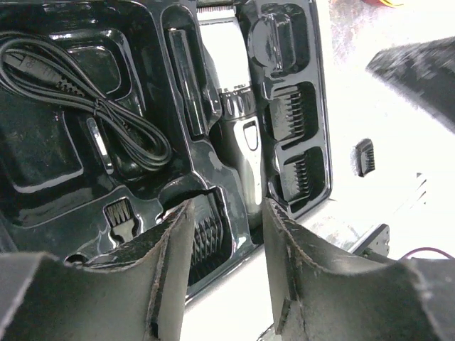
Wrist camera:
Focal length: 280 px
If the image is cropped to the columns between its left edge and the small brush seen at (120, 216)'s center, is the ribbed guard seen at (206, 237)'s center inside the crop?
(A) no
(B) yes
A
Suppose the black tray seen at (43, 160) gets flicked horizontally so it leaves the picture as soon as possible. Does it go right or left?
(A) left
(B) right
A
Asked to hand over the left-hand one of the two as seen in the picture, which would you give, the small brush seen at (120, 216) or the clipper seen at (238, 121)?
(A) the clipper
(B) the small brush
B
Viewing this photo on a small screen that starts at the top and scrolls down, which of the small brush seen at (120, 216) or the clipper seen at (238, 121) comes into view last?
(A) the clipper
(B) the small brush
B
